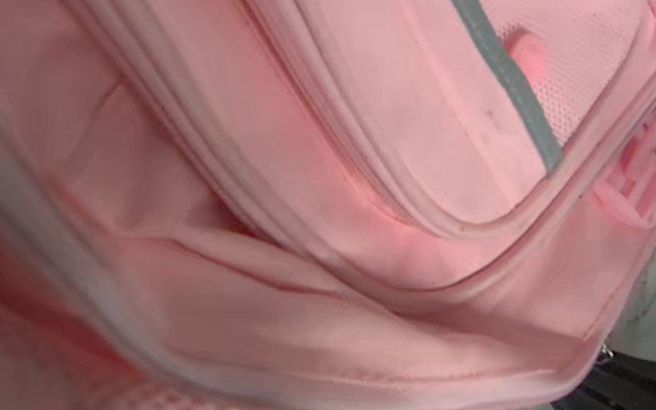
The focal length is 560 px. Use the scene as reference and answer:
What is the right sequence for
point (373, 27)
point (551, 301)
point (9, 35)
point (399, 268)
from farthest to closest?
point (551, 301)
point (399, 268)
point (373, 27)
point (9, 35)

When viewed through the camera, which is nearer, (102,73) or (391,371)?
(102,73)

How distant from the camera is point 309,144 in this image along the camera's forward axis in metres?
0.128

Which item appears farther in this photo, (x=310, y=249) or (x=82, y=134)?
(x=310, y=249)

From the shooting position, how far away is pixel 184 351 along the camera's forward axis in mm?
109

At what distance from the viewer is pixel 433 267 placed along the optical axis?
16.0 cm

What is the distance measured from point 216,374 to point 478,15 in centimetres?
10.3

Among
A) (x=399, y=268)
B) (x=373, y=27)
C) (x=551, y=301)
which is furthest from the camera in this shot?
(x=551, y=301)

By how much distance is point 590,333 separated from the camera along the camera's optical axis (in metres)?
0.207

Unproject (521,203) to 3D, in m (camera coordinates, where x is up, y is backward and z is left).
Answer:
(0.001, -0.173, -0.060)

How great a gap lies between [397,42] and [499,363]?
0.088m

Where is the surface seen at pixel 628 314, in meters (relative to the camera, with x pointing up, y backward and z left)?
(-0.053, -0.309, -0.162)

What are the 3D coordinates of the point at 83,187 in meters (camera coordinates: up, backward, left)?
(0.004, -0.104, 0.045)

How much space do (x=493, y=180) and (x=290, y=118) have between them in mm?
69

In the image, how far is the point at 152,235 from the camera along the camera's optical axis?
0.112 metres

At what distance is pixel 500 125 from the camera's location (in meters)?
0.158

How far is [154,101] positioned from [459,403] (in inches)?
3.98

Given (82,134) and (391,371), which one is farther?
(391,371)

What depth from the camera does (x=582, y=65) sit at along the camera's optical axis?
181 millimetres

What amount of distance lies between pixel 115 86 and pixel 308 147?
0.043 m

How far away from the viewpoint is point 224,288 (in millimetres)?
119

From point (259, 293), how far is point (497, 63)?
0.087 metres

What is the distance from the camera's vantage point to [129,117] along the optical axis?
0.363ft
